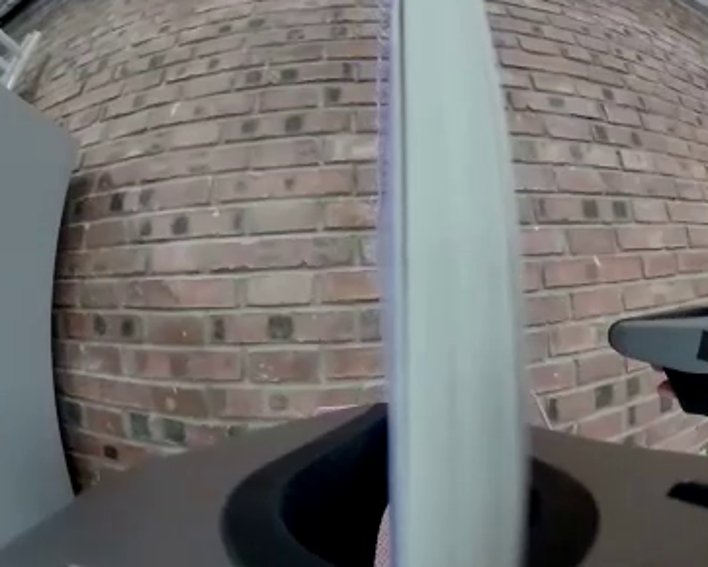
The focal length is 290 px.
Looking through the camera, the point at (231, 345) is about 46.4 cm away.
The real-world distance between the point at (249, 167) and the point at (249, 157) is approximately 1.9 cm.
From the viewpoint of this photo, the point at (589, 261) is 42.4 cm away.
